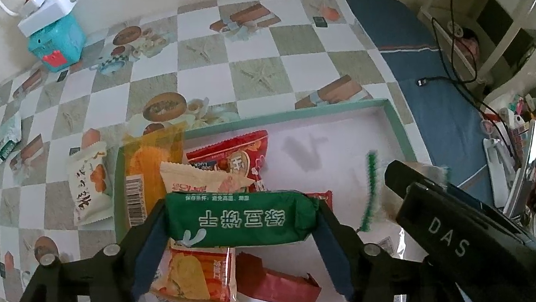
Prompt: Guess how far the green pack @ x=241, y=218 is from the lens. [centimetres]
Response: about 10.1 cm

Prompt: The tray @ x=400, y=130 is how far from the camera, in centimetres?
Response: about 21.0 cm

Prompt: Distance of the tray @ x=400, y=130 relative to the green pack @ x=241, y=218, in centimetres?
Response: about 20.8 cm

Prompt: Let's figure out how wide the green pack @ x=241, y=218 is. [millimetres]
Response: about 25 mm

